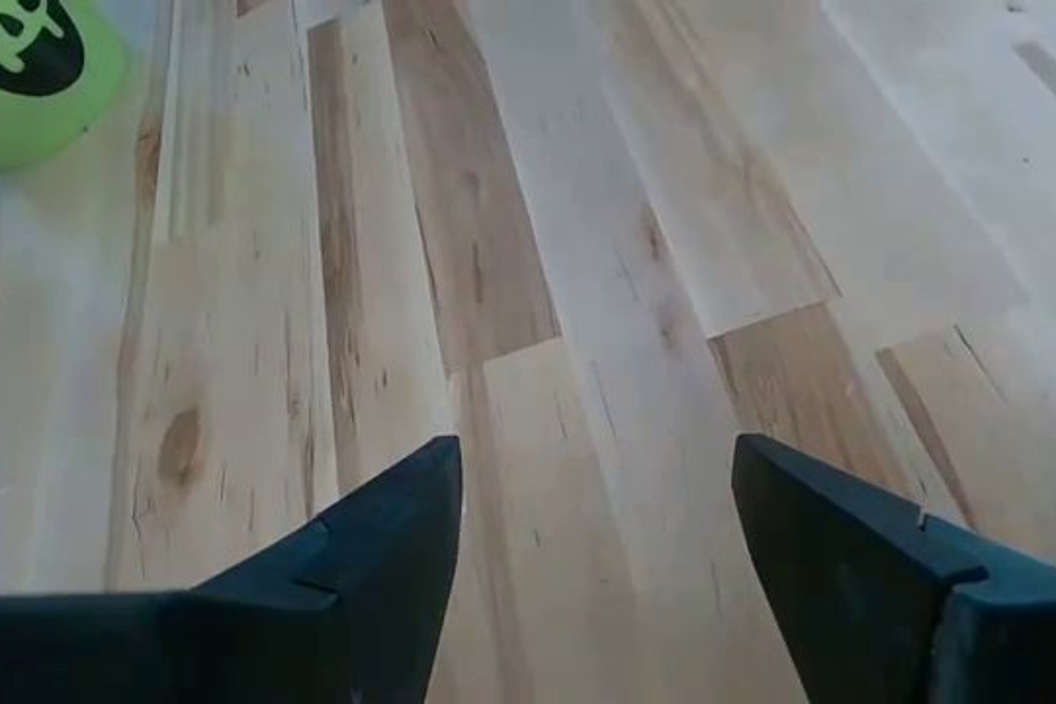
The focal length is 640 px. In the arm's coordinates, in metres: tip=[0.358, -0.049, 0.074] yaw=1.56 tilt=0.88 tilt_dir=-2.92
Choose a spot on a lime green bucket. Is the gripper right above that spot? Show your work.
Lime green bucket: at (18, 59)
Going straight down, the gripper lands at: (666, 549)
Offset right in the image ≈ -0.288 m
Offset up in the image ≈ 0.236 m
Image right, in the arm's axes = (cos(yaw), sin(yaw)) = (cos(1.56), sin(1.56)) = (0.011, 1.000)
Image up, in the arm's axes = (-sin(yaw), cos(yaw)) = (-1.000, 0.011)
Move = offset right × image right + offset up × image up = -0.288 × (0.011, 1.000) + 0.236 × (-1.000, 0.011) = (-0.239, -0.285) m
Goal = tip + move = (0.358, -0.049) + (-0.239, -0.285) = (0.119, -0.334) m
Length of the move = √((-0.239)² + (-0.285)²) = 0.372 m
Lined up (within 0.02 m)? 0.372 ≥ 0.02, so no
